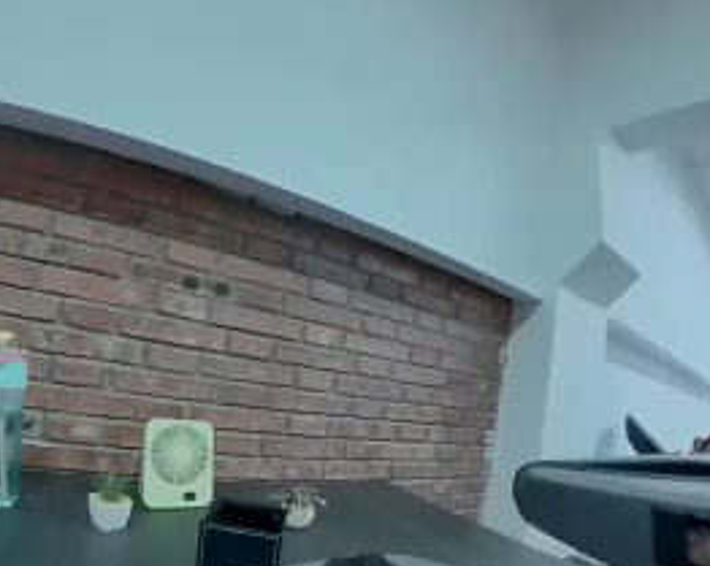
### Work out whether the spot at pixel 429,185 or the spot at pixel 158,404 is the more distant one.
The spot at pixel 429,185

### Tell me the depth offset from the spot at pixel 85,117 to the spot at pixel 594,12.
100.5 cm

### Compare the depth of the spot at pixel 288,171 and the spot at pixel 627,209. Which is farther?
The spot at pixel 627,209

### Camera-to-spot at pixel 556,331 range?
133.8 cm

